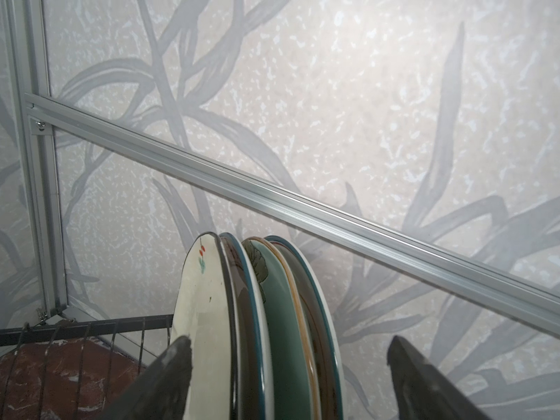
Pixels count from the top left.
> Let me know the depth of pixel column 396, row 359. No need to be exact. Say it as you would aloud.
nine centimetres
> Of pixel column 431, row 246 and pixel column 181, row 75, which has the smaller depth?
pixel column 431, row 246
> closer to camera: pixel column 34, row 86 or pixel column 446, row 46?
pixel column 446, row 46
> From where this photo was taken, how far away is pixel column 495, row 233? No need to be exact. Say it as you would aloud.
twenty-five centimetres
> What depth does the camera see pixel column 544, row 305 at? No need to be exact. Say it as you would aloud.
twenty-two centimetres
